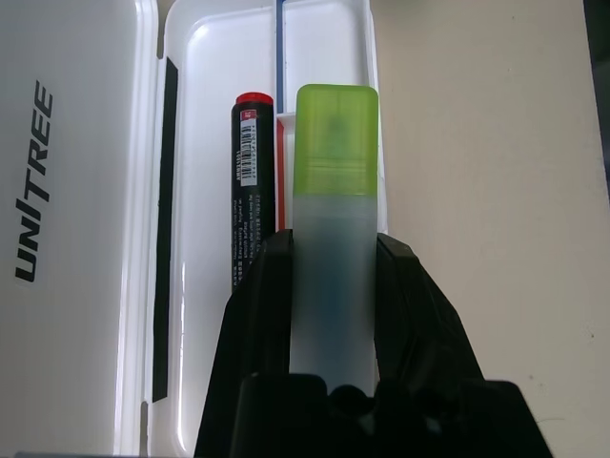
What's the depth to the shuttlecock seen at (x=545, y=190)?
The camera can't see the shuttlecock from here.
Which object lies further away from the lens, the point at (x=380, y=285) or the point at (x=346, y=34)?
My answer is the point at (x=346, y=34).
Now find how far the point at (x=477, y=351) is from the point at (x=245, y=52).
They're about 15.1 cm apart.
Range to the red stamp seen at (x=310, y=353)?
I can't tell, because I don't see any red stamp.
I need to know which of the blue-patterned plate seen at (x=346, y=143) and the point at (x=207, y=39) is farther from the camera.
I don't see any blue-patterned plate in this image.
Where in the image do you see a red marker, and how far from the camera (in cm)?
(x=253, y=200), 13.9 cm
